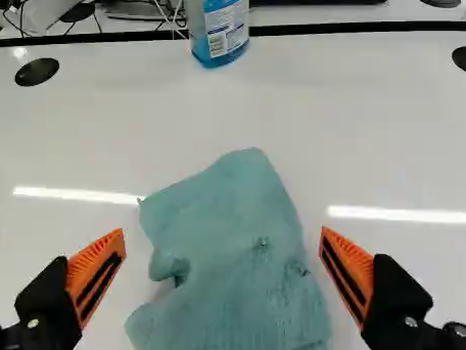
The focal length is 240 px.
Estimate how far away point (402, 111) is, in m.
0.37
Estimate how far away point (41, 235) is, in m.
0.31
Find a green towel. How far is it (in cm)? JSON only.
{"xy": [235, 340], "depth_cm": 19.9}
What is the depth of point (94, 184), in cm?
34.2
